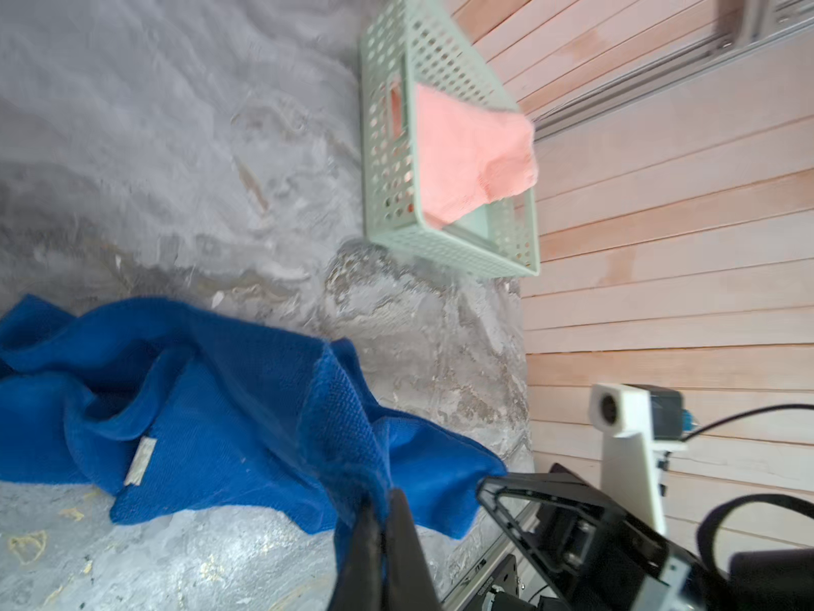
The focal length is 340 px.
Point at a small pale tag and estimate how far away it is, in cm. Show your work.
Position in the image: (147, 444)
Endpoints: (132, 483), (149, 438)
Size in pixels = √((149 − 132)² + (483 − 438)²) = 48 px
Real size ≈ 2.6 cm
Distance = focal length × real size ÷ size in pixels = 340 × 2.6 ÷ 48 = 18.4 cm
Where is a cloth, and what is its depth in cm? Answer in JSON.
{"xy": [476, 158], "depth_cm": 54.5}
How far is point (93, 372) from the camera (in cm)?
18.4
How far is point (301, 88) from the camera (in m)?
0.33
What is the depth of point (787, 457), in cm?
52.5
